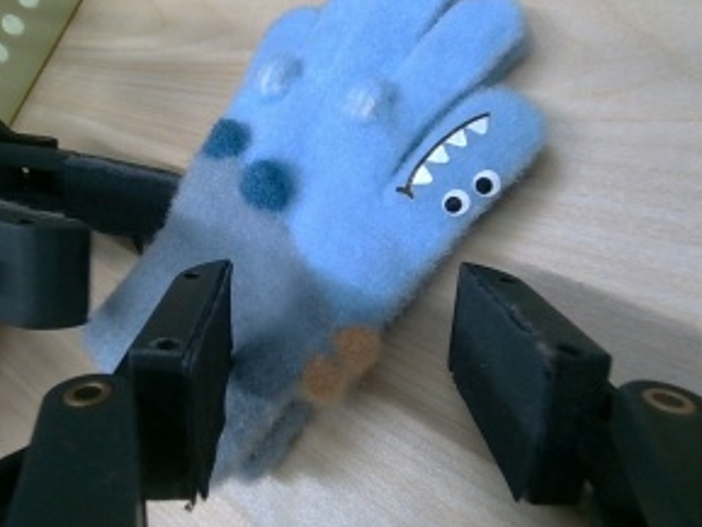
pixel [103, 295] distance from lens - 17.6 centimetres
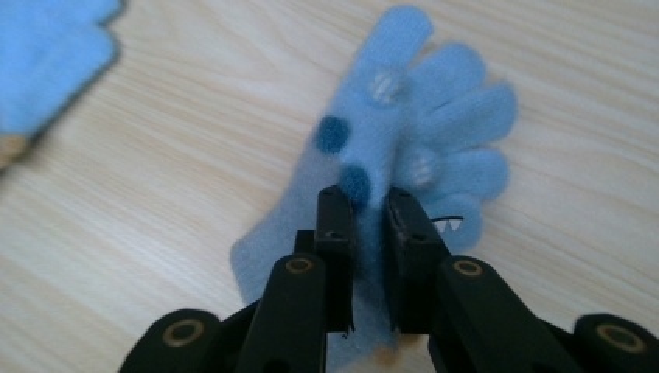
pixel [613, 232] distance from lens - 13.1 centimetres
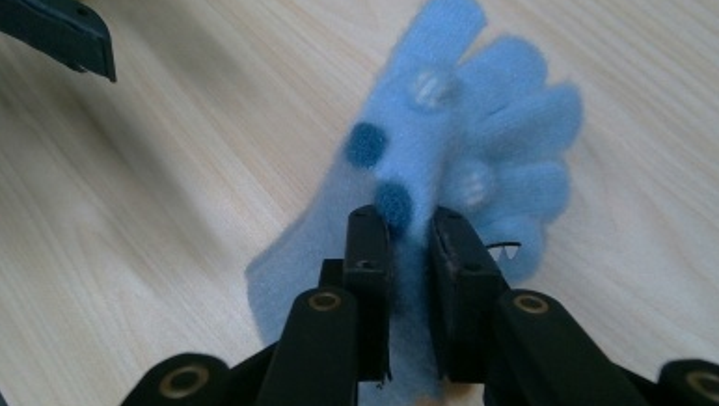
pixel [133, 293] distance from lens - 18.1 centimetres
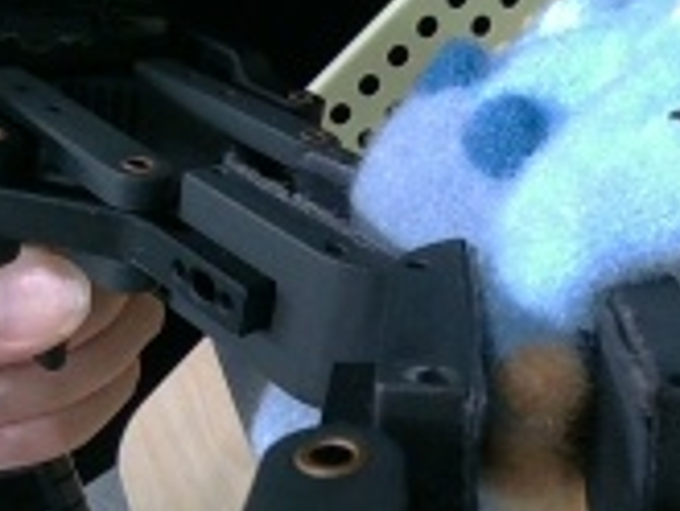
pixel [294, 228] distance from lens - 12.6 centimetres
